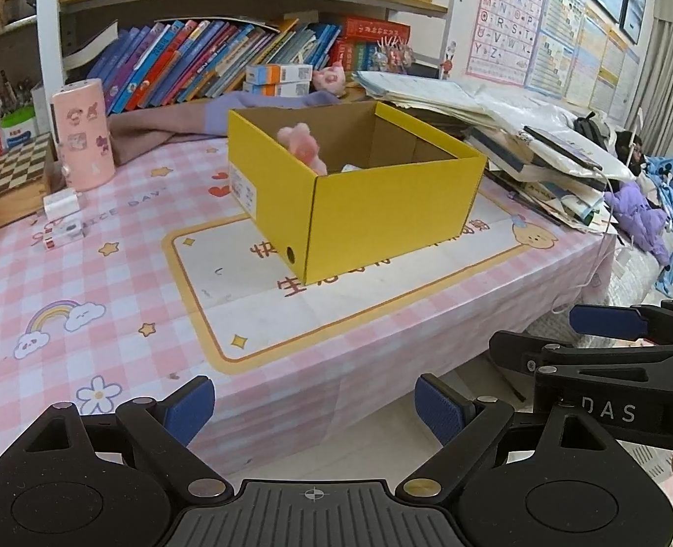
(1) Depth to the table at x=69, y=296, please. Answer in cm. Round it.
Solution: 30
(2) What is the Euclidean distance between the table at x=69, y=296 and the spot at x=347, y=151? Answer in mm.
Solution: 437
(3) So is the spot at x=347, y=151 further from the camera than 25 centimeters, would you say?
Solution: Yes
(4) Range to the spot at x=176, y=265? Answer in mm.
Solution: 360
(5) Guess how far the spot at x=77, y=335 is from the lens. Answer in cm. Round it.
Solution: 27
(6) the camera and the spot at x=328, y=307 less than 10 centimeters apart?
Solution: No
